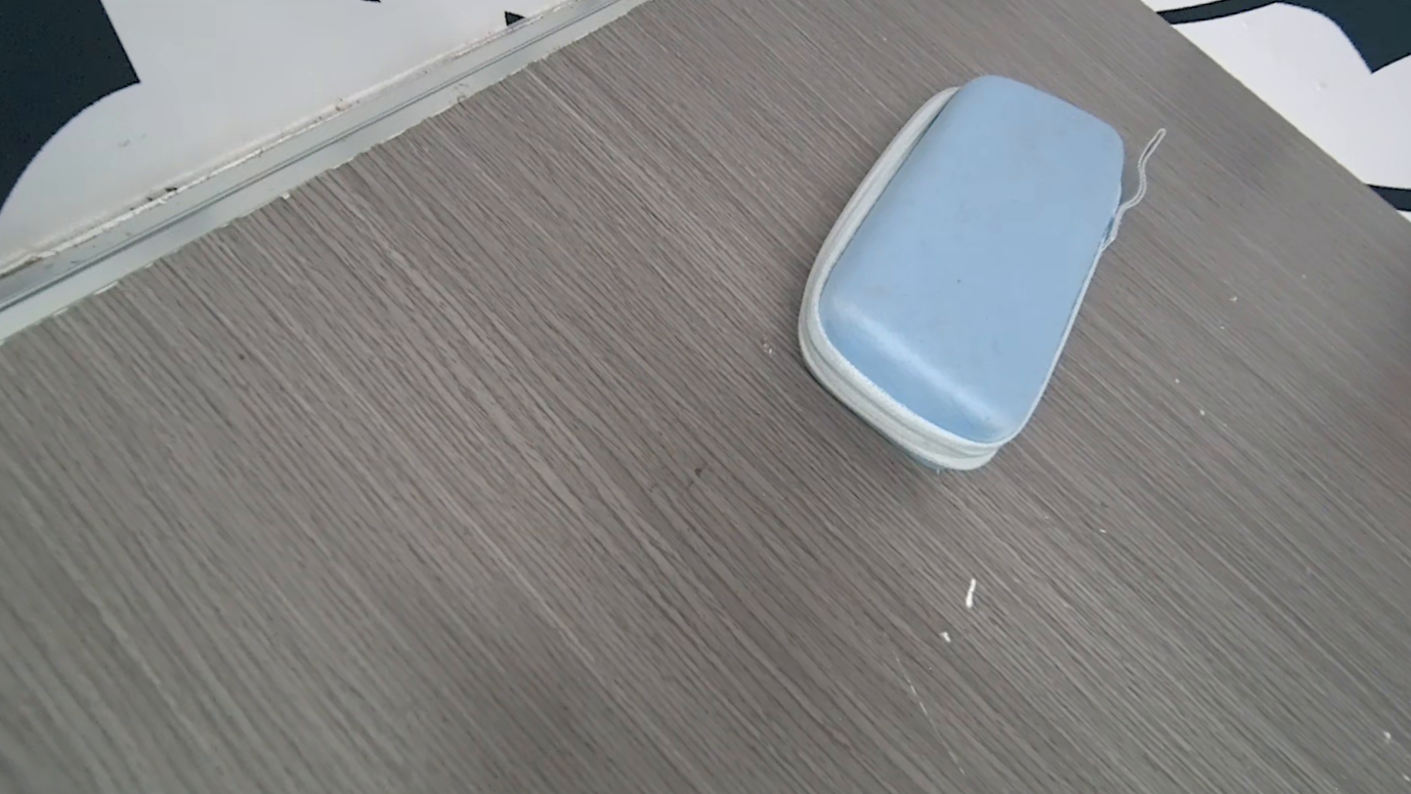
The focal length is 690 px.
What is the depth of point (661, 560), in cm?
20.2
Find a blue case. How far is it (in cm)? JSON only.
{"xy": [980, 221], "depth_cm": 23.1}
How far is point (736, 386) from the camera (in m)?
0.232
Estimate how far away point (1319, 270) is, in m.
0.340
